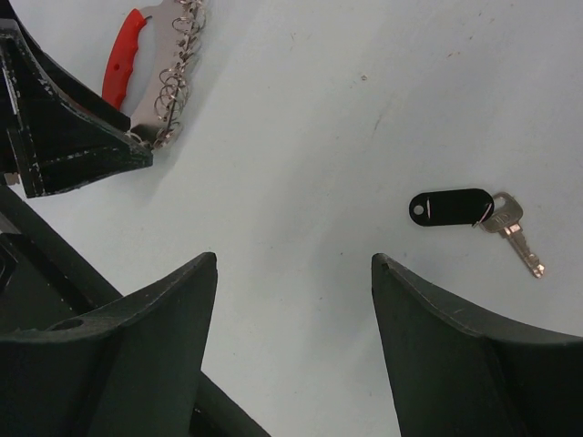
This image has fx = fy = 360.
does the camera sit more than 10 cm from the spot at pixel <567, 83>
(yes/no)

yes

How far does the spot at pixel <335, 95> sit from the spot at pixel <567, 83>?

14.1 cm

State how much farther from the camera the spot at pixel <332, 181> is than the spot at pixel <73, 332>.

18.3 cm

